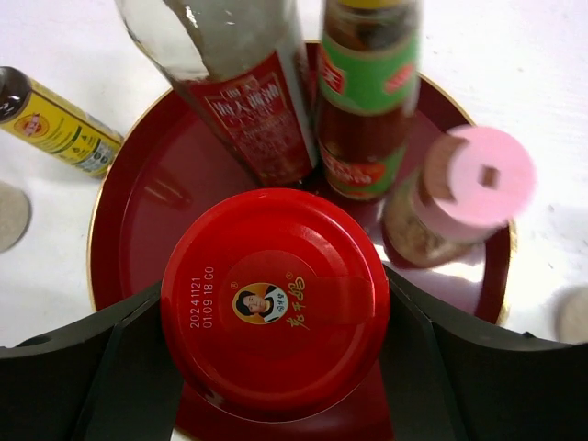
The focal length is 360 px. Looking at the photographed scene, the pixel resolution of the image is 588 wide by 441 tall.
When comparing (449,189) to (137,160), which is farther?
(137,160)

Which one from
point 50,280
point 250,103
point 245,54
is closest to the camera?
point 245,54

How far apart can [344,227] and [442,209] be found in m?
0.073

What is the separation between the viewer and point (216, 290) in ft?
0.338

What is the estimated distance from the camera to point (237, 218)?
0.351 feet

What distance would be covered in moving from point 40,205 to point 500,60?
40.6 centimetres

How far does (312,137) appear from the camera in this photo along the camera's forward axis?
216 millimetres

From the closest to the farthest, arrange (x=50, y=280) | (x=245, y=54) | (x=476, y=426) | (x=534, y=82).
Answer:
1. (x=476, y=426)
2. (x=245, y=54)
3. (x=534, y=82)
4. (x=50, y=280)

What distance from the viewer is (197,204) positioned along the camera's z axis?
0.291 m

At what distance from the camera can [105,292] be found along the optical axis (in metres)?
0.271

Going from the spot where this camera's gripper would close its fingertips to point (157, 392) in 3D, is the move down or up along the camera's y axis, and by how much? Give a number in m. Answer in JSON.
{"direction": "down", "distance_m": 0.029}

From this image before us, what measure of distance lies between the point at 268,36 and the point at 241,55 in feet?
0.040

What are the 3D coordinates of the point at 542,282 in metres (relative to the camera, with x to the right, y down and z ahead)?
(0.169, 0.040, 0.245)

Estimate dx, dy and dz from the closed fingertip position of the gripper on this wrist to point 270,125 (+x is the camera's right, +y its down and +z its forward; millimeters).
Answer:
(-7, -66, 23)

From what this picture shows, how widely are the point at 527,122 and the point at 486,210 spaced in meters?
0.164

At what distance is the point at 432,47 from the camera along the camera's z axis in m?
0.293

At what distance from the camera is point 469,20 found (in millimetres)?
293

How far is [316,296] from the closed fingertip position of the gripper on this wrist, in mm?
50

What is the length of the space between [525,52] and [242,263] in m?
0.301

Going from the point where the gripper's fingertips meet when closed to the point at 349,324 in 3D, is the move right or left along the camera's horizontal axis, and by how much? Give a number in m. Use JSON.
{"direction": "right", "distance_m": 0.020}

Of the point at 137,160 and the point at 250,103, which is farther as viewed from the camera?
the point at 137,160

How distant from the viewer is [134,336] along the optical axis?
89mm

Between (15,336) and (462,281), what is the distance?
1.163 feet

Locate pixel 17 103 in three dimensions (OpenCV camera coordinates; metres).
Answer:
(-0.167, -0.072, 0.214)

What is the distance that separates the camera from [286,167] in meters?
0.225

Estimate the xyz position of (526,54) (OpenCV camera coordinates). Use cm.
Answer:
(18.1, -13.2, 28.0)

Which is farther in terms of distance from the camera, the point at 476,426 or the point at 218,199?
the point at 218,199
